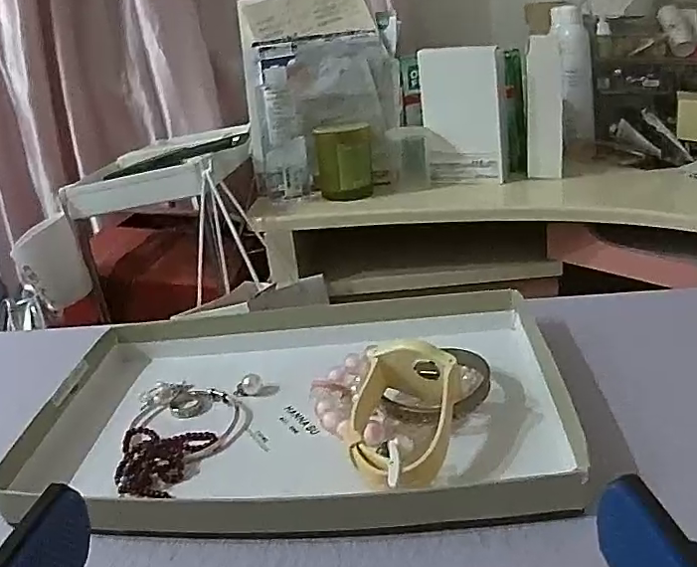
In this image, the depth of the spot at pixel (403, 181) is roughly 32.9 in.
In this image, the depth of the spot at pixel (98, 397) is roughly 15.1 in.
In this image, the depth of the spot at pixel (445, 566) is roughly 9.1 in.
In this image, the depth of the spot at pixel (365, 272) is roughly 31.7 in.
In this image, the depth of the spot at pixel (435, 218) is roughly 28.9 in.
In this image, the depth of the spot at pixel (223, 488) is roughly 11.5 in.
